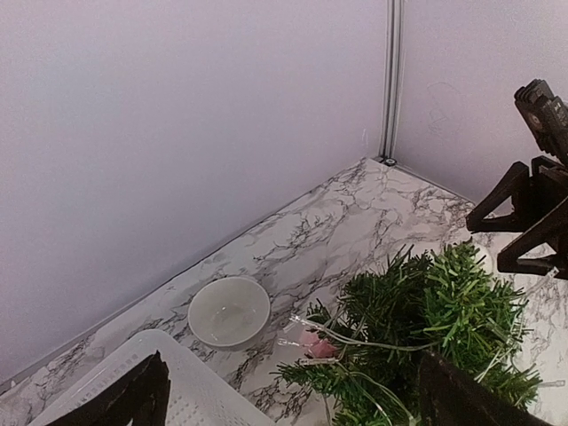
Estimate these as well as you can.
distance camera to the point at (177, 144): 44 cm
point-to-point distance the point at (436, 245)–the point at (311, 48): 46 cm
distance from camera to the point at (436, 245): 55 cm
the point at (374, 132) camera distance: 81 cm
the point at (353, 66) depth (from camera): 63 cm
